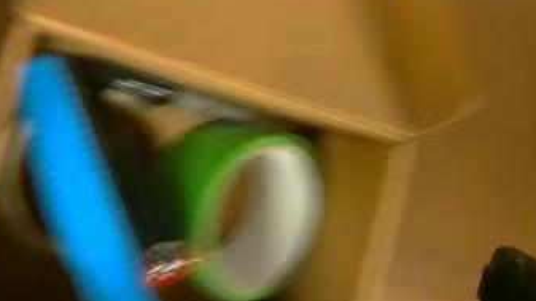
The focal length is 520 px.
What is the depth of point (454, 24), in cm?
26.7
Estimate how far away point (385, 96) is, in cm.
27.1
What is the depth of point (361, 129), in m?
0.260
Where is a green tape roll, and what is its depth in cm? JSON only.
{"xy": [247, 263], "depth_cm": 29.8}
